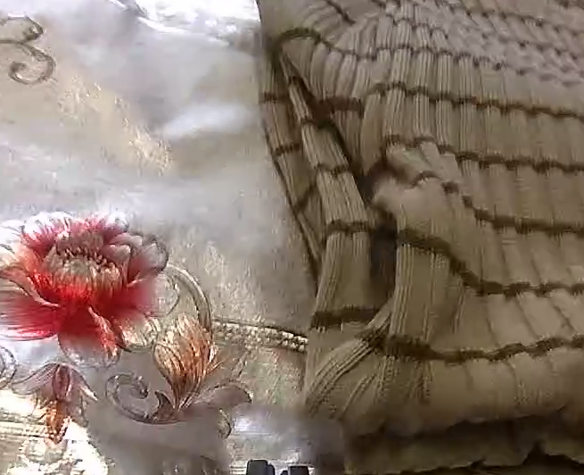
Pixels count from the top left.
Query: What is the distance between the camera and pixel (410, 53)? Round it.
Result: Looks like 0.24 m.
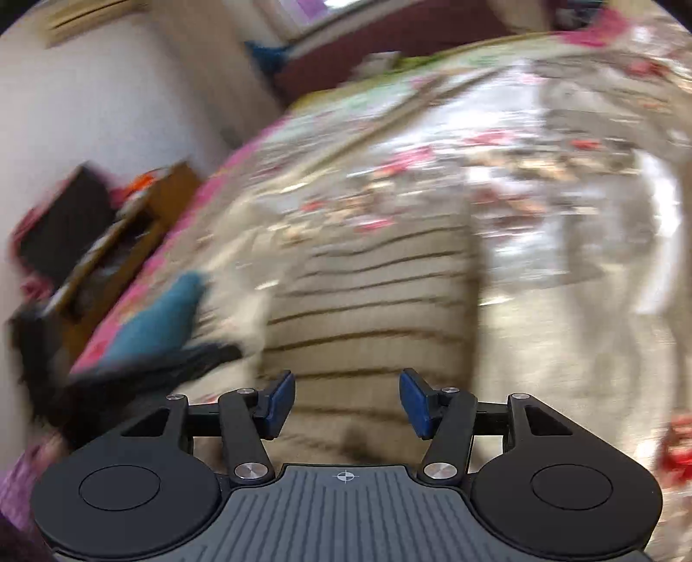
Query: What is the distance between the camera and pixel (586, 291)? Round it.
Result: Looks like 0.20 m.
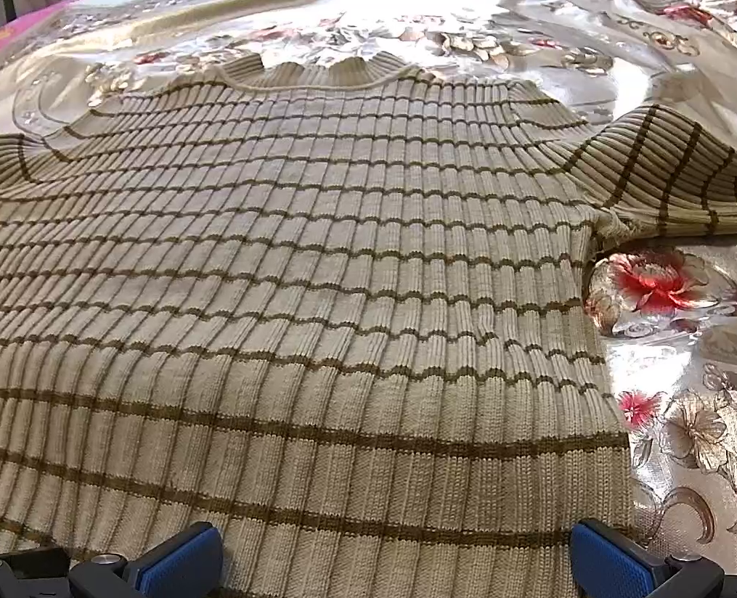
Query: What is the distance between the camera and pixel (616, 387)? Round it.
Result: Looks like 0.18 m.
